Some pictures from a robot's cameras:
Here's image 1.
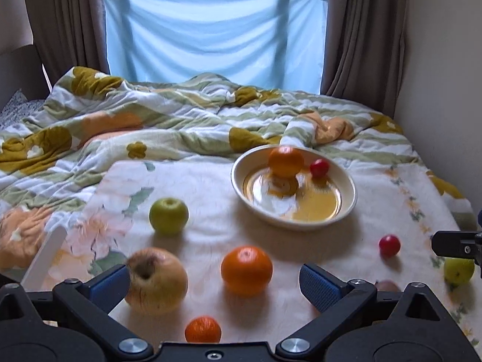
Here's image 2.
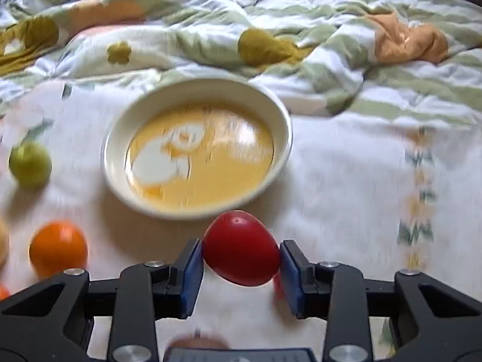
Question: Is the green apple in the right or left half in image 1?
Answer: Left.

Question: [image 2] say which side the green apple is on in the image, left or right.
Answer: Left.

